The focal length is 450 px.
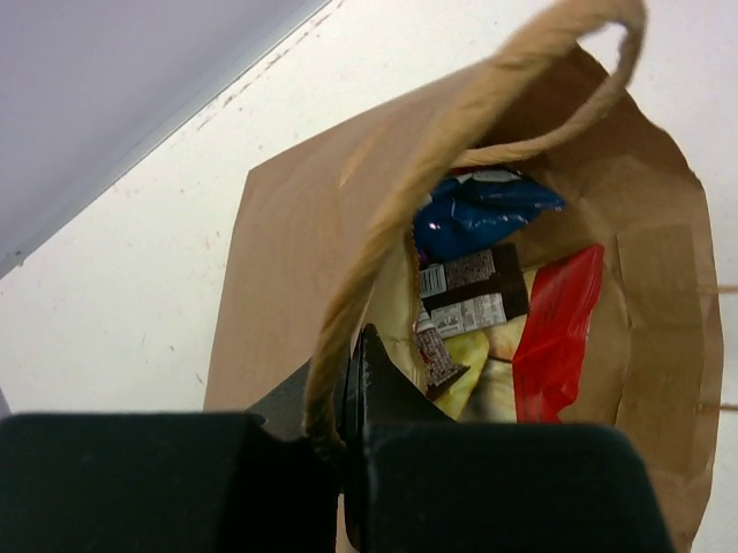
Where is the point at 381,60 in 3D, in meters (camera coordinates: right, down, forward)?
(0.005, -0.246, 0.500)

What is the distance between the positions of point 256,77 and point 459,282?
0.392 m

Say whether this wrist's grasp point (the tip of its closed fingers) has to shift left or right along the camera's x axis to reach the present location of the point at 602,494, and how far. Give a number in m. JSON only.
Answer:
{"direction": "right", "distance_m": 0.024}

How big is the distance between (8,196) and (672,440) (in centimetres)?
65.5

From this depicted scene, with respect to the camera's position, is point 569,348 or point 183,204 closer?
point 569,348

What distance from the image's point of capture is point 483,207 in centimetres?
27.7

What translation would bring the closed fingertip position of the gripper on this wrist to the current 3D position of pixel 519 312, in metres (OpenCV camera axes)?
(0.102, -0.003, 0.147)

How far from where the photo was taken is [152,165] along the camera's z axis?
53.5cm

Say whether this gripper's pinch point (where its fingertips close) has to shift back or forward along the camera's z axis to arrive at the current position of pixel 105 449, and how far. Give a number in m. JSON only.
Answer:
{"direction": "back", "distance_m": 0.116}

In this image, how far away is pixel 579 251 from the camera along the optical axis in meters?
0.294

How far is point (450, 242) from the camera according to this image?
0.286 meters

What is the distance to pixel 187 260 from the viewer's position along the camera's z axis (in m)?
0.498

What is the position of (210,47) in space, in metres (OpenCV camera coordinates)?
(-0.190, -0.266, 0.509)

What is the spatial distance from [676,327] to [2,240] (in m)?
0.690

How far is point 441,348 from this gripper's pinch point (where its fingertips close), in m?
0.139

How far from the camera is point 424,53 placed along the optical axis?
0.490 metres

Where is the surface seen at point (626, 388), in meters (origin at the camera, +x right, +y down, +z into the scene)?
(0.160, 0.070, 0.286)

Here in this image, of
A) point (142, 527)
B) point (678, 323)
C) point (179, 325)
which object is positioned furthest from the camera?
point (179, 325)

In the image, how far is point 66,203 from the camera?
1.798ft

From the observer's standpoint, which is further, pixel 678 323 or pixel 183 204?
pixel 183 204

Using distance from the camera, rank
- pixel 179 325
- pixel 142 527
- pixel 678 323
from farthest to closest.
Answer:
pixel 179 325 → pixel 678 323 → pixel 142 527

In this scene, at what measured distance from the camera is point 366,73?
50.0 cm

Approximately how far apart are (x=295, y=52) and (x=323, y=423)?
1.784 feet

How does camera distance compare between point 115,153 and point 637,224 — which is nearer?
point 637,224

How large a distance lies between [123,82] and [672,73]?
0.561 m

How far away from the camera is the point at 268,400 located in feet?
0.284

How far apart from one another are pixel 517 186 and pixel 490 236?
0.034 meters
